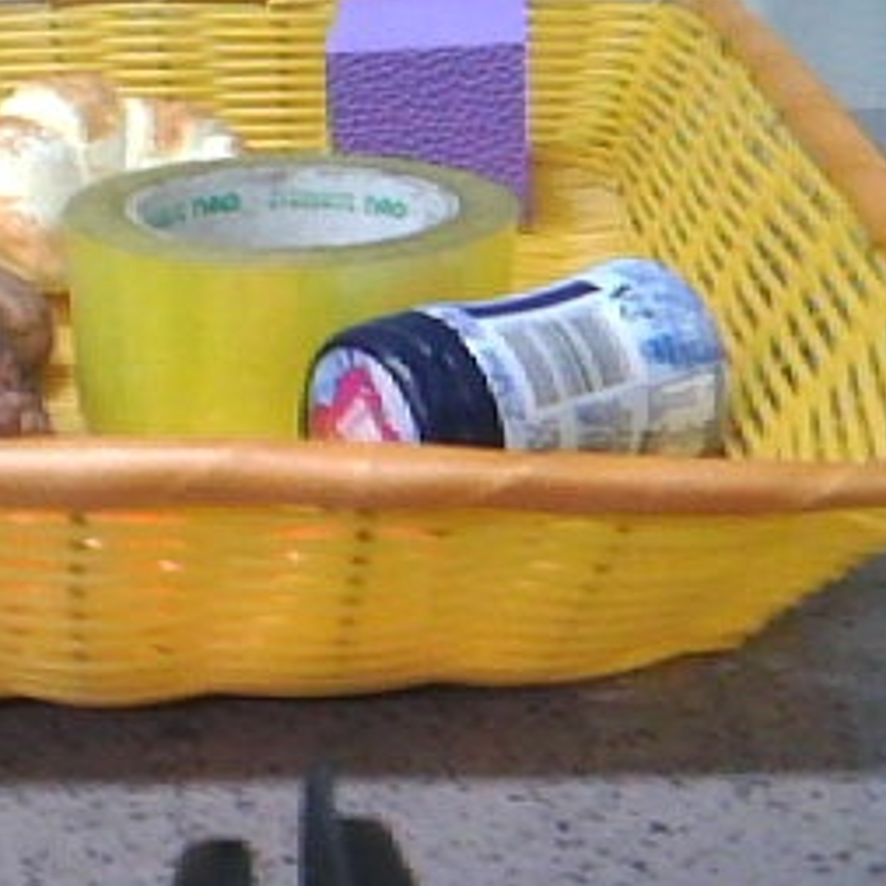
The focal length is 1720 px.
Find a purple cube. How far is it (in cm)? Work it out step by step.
Location: (421, 61)
Endpoints: (331, 101), (527, 97)
Apparent size = sqrt((527 - 331)^2 + (101 - 97)^2) = 196 px
True size: about 5.8 cm
Distance from the camera = focal length * true size / apparent size = 1720 * 5.8 / 196 = 50.9 cm
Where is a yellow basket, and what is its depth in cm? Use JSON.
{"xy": [64, 569], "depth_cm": 27.5}
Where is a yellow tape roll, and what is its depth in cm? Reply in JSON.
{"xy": [218, 267], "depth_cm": 37.4}
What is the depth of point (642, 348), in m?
0.349
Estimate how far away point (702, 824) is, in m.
0.277
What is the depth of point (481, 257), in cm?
38.8
